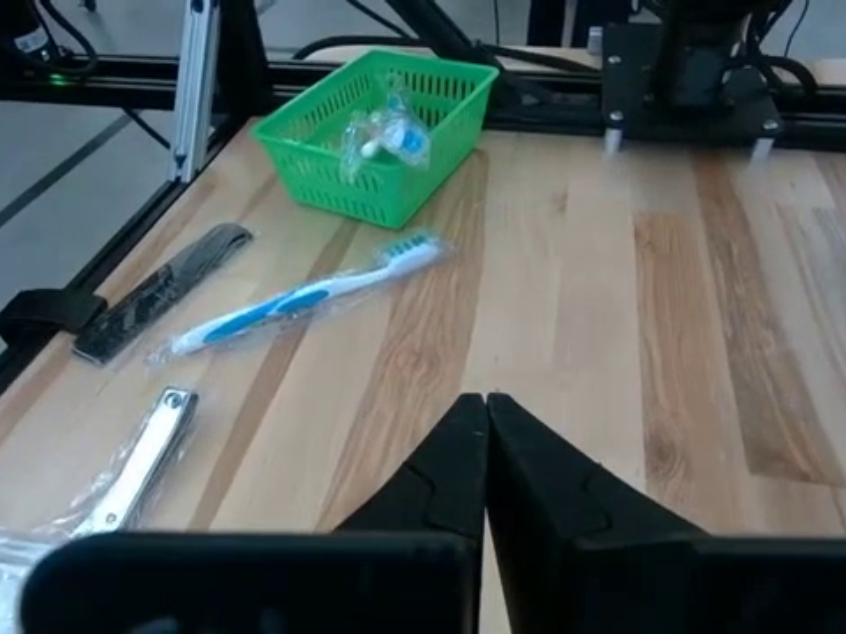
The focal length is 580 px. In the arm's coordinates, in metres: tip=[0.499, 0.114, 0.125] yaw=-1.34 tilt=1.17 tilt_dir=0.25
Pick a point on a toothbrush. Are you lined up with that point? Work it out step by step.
Toothbrush: at (420, 249)
Where the gripper would land if it went straight down: below the image
Offset right in the image ≈ -0.021 m
Offset up in the image ≈ 0.216 m
Image right, in the arm's axes = (cos(yaw), sin(yaw)) = (cos(-1.34), sin(-1.34)) = (0.229, -0.973)
Image up, in the arm's axes = (-sin(yaw), cos(yaw)) = (0.973, 0.229)
Move = offset right * image right + offset up * image up = -0.021 * (0.229, -0.973) + 0.216 * (0.973, 0.229) = (0.205, 0.070) m
Target = tip + move = (0.499, 0.114) + (0.205, 0.070) = (0.704, 0.184) m
Distance to move = sqrt(0.205^2 + 0.070^2) = 0.217 m
Lined up (within 0.02 m)? 0.217 >= 0.02, so no
